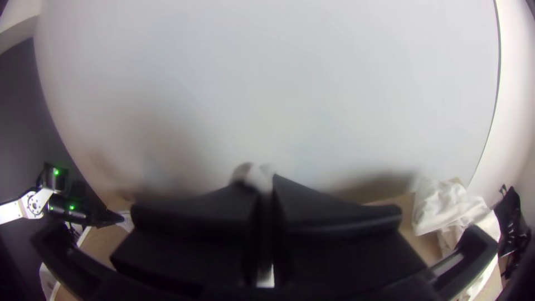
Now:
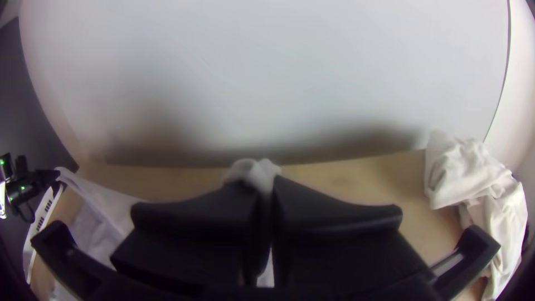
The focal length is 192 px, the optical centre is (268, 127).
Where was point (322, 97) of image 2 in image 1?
[339, 157]
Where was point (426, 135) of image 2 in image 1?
[421, 174]
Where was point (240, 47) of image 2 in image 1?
[278, 122]
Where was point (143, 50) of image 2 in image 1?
[189, 115]
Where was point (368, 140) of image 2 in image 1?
[373, 184]
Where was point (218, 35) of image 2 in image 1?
[260, 112]
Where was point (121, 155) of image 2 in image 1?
[155, 195]
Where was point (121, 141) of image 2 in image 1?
[156, 184]
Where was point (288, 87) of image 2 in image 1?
[313, 151]
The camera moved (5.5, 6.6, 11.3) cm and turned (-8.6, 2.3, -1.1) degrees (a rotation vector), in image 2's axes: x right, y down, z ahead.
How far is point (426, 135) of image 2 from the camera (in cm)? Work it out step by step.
In image 1: (421, 174)
Lens distortion: too large to triangulate
Depth ≈ 36.6 cm
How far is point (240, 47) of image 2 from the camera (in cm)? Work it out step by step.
In image 1: (278, 122)
Lens distortion: too large to triangulate
Depth ≈ 31.4 cm
